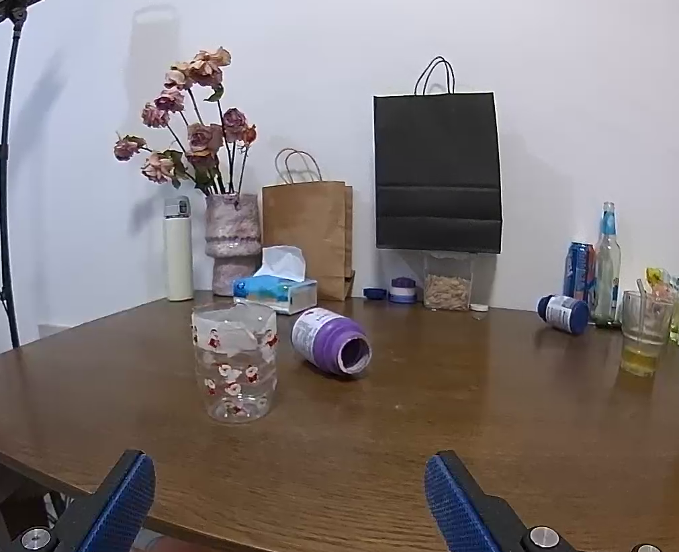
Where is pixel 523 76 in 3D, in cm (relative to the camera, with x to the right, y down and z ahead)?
(43.3, -47.4, 81.5)

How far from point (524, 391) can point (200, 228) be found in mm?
891

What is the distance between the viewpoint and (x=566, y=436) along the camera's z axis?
30.1cm

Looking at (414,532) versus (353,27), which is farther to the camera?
(353,27)

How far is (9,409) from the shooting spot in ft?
0.969

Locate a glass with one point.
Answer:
(644,332)

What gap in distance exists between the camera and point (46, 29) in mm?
1099

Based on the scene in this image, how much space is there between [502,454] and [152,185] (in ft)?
3.583

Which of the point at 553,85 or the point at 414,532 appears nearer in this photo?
the point at 414,532

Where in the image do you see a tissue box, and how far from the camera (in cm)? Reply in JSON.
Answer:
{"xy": [277, 289], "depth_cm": 73.8}

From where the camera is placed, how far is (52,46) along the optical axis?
43.30 inches

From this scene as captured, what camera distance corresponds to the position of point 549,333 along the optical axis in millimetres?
669

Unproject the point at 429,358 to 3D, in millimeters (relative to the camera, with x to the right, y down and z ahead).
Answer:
(115, 101, 509)

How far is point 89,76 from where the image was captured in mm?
1073

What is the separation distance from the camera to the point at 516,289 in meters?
0.885

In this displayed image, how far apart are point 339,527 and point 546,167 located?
0.882 metres

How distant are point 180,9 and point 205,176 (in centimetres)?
60.0

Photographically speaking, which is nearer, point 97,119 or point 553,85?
point 553,85

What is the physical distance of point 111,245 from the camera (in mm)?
1119

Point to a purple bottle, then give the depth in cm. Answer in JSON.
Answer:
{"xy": [332, 342], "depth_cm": 41.8}
